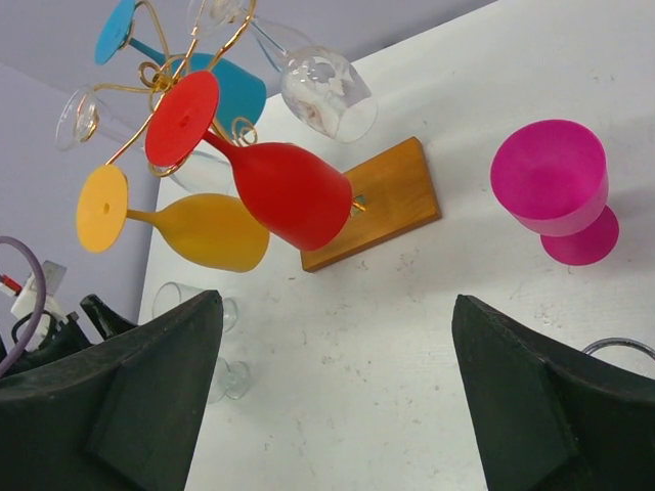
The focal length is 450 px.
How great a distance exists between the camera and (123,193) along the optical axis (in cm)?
36.3

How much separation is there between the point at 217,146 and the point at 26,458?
0.298 metres

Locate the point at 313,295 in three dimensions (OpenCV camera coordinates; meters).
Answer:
(-0.019, 0.071, 0.643)

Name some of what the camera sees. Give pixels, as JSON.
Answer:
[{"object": "rack", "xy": [165, 77]}]

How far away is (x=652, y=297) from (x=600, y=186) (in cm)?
17.2

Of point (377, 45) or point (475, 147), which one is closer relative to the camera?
point (475, 147)

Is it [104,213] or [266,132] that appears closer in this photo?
[104,213]

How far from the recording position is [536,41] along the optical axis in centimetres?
54.1

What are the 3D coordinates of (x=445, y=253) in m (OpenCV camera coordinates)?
(0.145, 0.009, 0.539)

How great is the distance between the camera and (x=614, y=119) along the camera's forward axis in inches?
18.20

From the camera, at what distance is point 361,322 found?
583 millimetres

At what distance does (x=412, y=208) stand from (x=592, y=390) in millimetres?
503

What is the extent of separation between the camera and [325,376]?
0.593m

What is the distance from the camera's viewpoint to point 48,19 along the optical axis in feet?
2.226

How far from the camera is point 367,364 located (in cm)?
56.1

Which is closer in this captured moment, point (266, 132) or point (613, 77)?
point (613, 77)

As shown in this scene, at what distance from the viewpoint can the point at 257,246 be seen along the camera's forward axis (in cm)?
47.6

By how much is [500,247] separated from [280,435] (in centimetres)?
38.5
